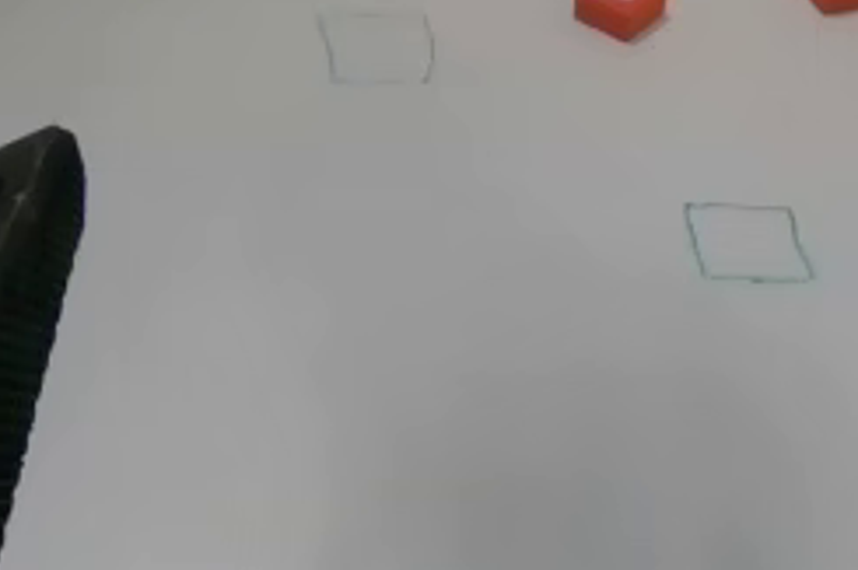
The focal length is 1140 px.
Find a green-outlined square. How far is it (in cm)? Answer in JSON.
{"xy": [747, 243], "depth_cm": 41.6}
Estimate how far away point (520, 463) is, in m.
0.352
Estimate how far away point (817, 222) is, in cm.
42.3
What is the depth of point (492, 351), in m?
0.383
